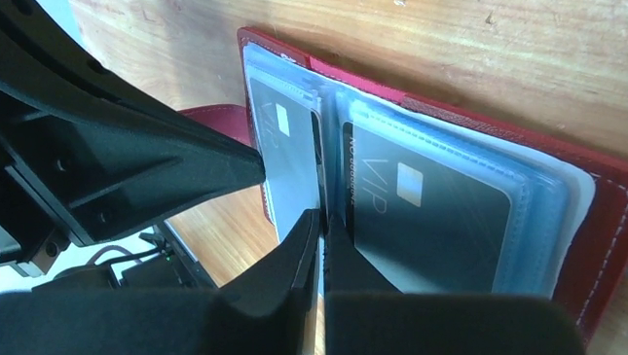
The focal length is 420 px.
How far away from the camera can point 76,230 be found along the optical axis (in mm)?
183

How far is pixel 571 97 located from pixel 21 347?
9.2cm

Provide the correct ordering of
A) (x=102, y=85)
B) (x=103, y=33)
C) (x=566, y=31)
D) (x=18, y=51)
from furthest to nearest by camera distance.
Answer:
(x=103, y=33)
(x=102, y=85)
(x=18, y=51)
(x=566, y=31)

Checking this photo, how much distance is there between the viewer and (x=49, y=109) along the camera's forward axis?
152mm

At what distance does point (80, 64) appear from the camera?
175mm

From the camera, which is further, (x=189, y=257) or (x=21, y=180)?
(x=189, y=257)

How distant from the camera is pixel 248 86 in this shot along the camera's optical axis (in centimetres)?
17.3

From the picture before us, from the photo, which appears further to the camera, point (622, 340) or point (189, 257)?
point (189, 257)

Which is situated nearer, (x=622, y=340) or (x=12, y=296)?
(x=12, y=296)

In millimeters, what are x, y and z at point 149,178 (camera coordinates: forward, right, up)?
(184, -70, 0)

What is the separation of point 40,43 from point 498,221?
0.17 meters

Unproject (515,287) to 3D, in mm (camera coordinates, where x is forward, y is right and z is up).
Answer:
(94, 46, -25)

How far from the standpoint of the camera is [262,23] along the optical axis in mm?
169

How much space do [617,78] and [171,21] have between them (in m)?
0.25

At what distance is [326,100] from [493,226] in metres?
0.06

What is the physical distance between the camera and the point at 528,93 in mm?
87

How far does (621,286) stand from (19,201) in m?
0.21

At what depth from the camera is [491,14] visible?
8.8cm

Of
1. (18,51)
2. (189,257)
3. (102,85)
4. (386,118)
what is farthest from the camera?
(189,257)

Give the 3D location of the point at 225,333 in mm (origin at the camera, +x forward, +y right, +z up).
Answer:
(39, -8, -14)

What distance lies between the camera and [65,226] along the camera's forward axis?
0.18 m

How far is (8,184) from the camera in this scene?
17.3cm

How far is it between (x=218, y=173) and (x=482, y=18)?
12.9cm
